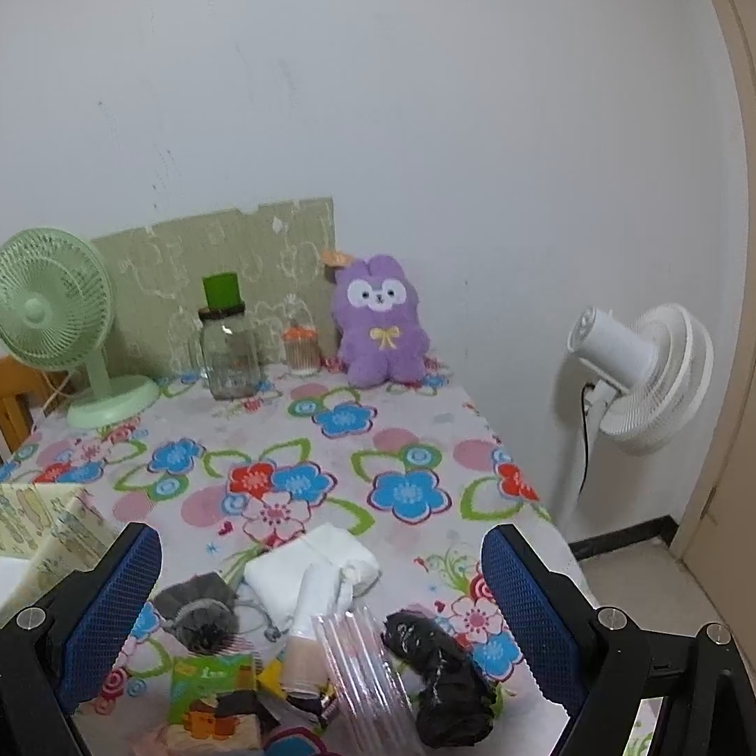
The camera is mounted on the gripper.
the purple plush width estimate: 12 centimetres
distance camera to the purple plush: 61 centimetres
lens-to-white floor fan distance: 55 centimetres
